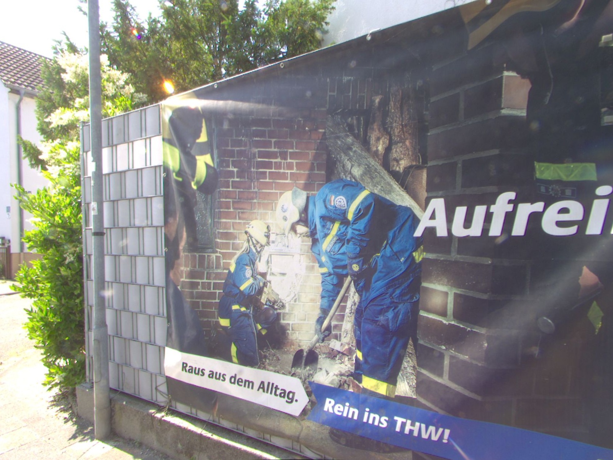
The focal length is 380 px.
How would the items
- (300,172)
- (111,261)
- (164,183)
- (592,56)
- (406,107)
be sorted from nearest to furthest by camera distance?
(592,56) → (406,107) → (300,172) → (164,183) → (111,261)

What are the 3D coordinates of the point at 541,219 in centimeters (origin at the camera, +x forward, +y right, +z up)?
(140, 86, 4)

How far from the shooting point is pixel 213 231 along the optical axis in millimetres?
2284

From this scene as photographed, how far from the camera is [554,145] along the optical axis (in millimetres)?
1341

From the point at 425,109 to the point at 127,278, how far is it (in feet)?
7.59

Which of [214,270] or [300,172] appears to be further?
[214,270]

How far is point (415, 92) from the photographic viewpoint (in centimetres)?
152

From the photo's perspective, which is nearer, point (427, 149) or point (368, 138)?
point (427, 149)

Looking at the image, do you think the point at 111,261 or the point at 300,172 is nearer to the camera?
the point at 300,172

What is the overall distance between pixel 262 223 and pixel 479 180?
45.1 inches

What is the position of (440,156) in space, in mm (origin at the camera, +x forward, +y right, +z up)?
(1524, 534, 283)

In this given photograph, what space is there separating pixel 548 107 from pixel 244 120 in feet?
4.75

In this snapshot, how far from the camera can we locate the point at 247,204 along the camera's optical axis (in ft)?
7.14

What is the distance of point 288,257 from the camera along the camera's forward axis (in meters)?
2.05

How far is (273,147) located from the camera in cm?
205

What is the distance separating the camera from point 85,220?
3262 mm

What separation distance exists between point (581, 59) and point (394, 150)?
690mm

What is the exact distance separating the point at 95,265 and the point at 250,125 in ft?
5.16

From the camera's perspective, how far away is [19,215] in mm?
13099

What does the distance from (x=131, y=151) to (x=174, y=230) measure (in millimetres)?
718

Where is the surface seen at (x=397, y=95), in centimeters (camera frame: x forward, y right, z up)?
(156, 37, 53)

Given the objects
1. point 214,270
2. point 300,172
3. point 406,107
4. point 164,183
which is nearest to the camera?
point 406,107

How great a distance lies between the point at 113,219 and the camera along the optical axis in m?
2.82
